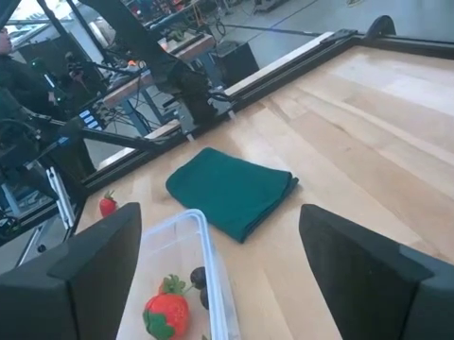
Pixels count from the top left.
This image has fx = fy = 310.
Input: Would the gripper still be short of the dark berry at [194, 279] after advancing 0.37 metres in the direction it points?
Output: no
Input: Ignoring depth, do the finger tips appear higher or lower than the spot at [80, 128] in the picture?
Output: lower
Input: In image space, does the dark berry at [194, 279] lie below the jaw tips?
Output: yes
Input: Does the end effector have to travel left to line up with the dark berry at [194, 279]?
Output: yes
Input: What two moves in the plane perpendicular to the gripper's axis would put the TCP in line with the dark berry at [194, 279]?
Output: left by 0.014 metres, down by 0.178 metres
